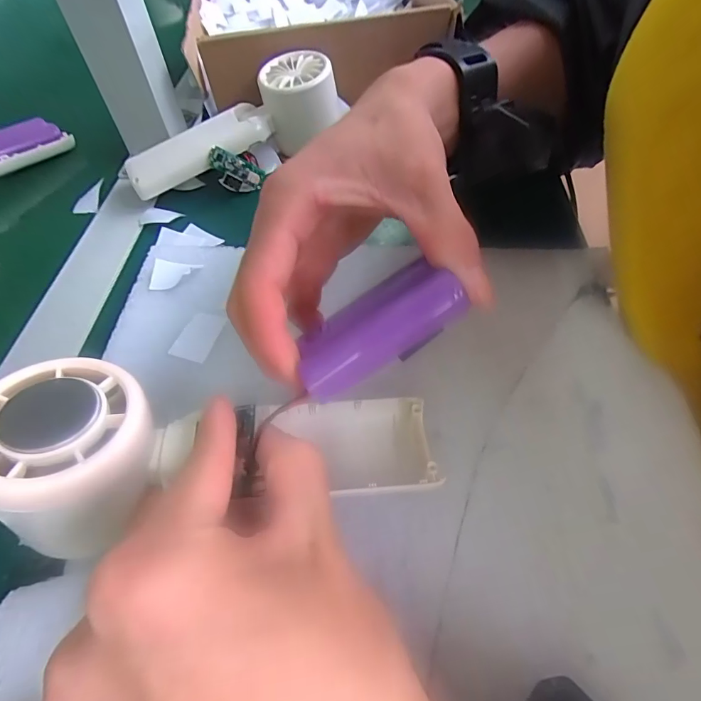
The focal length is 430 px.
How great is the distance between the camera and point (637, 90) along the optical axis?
20.5 centimetres

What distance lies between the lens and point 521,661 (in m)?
0.15

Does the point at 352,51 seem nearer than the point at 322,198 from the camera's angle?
No

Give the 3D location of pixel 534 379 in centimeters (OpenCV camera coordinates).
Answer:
(8.7, 1.4, 20.6)

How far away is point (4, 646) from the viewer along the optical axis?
155 millimetres

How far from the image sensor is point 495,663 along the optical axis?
0.15 metres

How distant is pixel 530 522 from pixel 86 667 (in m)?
0.15

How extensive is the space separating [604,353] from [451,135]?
13.7cm

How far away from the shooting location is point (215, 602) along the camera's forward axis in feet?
0.31

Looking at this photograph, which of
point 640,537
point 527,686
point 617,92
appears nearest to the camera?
point 527,686

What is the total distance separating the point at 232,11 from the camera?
43.4 cm

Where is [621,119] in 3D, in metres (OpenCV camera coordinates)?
(0.131, -0.112, 0.210)

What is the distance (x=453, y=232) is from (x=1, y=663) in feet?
0.72

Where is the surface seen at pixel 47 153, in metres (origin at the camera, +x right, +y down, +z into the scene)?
(-0.252, -0.164, 0.362)

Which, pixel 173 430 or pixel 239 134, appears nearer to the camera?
pixel 173 430

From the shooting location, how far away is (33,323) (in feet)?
0.82

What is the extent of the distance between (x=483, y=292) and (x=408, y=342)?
31 millimetres

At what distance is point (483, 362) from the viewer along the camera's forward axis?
0.683 feet

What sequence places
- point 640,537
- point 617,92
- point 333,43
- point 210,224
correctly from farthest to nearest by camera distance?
point 333,43 > point 210,224 > point 617,92 > point 640,537

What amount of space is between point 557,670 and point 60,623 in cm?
17.3

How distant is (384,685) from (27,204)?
0.45m

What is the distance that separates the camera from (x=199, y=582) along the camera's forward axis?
0.317 ft

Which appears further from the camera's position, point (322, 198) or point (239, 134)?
point (239, 134)
